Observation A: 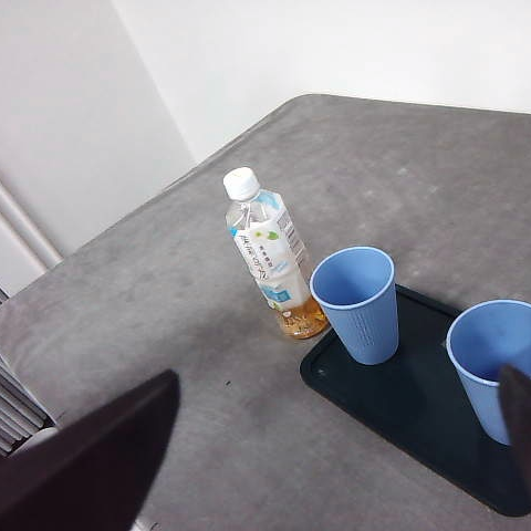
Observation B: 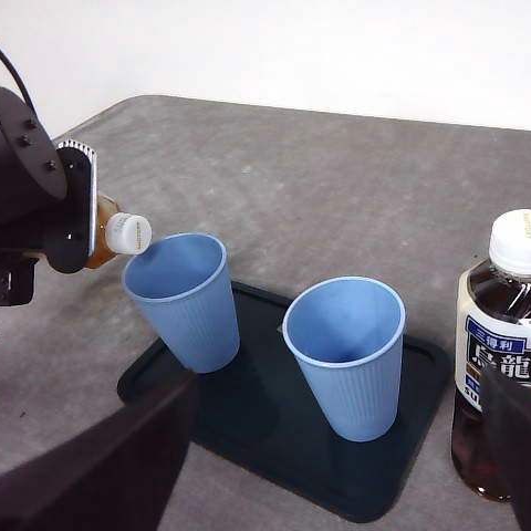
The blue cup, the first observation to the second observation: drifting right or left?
left
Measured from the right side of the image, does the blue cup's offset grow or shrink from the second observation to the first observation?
shrink
